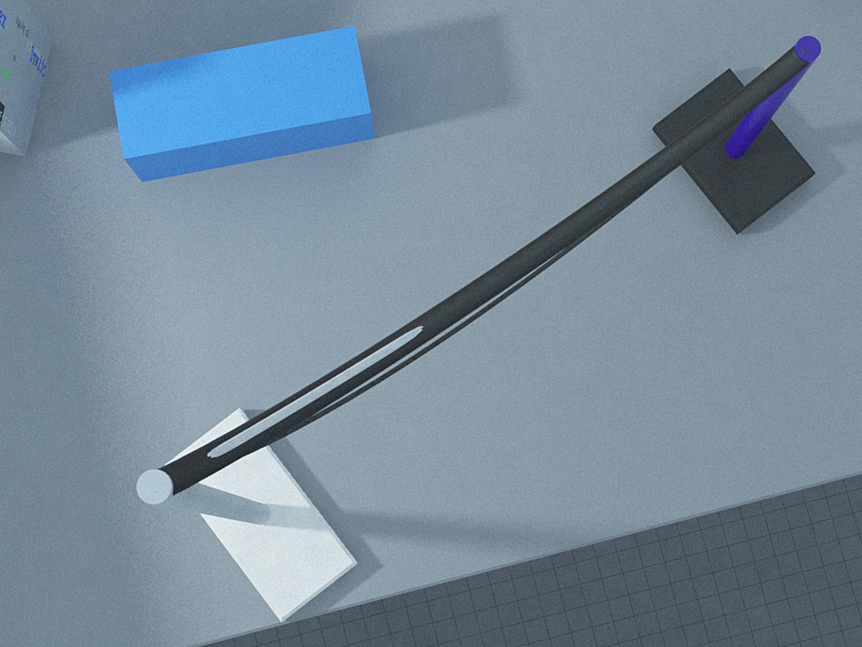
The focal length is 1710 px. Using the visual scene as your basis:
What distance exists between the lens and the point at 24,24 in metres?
1.111

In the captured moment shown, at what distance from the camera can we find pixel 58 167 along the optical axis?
3.841 ft

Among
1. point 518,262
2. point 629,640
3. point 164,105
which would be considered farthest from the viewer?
point 629,640

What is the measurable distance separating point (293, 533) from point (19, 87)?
0.345m

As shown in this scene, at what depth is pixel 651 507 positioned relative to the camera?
1138 millimetres

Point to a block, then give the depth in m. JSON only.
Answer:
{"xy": [242, 104], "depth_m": 1.106}

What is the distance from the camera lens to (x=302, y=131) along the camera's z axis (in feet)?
3.671

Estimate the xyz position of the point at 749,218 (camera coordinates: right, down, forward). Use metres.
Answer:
(0.214, -0.071, 1.149)

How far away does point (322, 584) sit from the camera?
1.117 meters

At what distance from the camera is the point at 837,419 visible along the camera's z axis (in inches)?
45.09

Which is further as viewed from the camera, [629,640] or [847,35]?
[629,640]

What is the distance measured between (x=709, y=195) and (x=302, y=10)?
308 millimetres

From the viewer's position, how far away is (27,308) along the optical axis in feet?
3.797

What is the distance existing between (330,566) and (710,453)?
264 millimetres

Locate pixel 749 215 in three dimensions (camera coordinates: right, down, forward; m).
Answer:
(0.214, -0.073, 1.149)

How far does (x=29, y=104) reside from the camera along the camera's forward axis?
115.7cm

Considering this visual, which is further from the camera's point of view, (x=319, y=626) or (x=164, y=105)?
(x=319, y=626)
